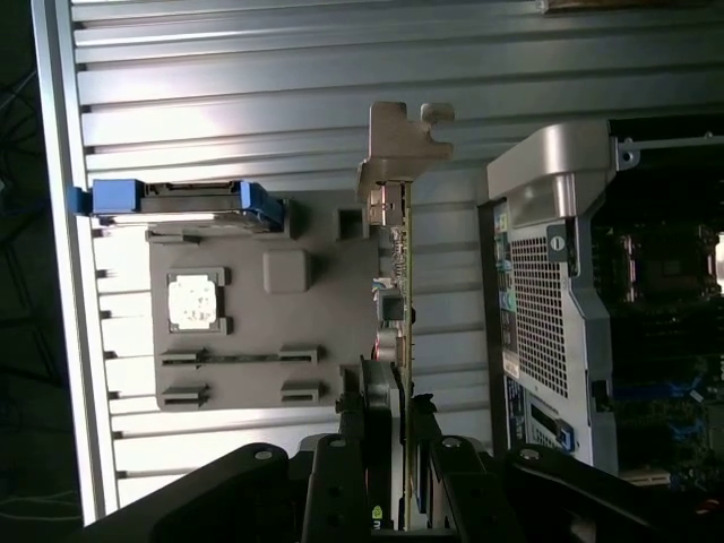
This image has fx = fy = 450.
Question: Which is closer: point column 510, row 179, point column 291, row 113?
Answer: point column 510, row 179

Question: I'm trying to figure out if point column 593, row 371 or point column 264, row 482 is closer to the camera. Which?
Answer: point column 264, row 482

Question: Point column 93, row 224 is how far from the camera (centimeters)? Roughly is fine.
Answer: 43

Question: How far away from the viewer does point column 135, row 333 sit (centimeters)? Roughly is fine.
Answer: 44

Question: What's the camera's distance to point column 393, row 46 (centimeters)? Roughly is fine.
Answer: 43

